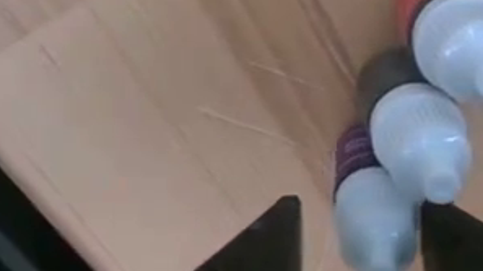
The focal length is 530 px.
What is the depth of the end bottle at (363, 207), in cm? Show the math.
Physical size ≈ 1.6 cm
Edges: (334, 207), (417, 207)
Size in the image = 417 - 334 = 83 px
Distance = focal length · physical size / size in the image = 530 · 1.6 / 83 = 10.2 cm
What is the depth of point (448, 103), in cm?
9.2
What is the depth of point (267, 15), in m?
0.119
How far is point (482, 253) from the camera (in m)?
0.082
